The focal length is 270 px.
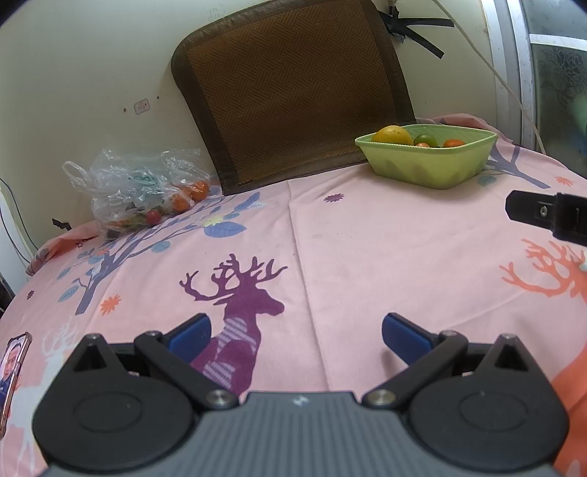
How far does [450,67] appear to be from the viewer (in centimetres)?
40.6

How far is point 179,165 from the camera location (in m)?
0.46

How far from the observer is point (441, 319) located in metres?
0.15

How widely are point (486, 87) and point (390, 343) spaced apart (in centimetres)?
63.3

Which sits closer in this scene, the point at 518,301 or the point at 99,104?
the point at 518,301

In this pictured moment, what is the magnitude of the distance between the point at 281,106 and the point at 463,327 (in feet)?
1.43

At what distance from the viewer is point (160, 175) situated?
441 millimetres

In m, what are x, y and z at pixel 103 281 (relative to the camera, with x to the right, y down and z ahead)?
(-0.266, 0.039, 0.298)

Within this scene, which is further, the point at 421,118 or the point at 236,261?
the point at 421,118

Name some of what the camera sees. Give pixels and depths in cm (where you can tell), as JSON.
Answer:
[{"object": "green basket", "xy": [433, 167], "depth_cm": 27.5}, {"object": "clear plastic bag", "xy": [140, 191]}, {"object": "phone", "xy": [13, 370]}, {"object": "pink deer-print sheet", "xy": [367, 249], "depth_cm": 23.1}, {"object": "brown woven mat", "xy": [293, 88], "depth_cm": 41.3}, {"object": "yellow fruit", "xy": [392, 134], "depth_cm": 33.6}]

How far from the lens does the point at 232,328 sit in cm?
19.0

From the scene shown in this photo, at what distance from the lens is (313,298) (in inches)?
7.76

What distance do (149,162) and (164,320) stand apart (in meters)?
0.37

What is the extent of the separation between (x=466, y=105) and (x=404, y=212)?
1.385ft

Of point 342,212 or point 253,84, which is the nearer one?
point 342,212

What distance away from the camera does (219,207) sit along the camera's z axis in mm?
412

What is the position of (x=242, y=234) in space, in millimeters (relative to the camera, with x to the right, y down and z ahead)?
(-66, -20, 307)

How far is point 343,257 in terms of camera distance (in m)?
0.23
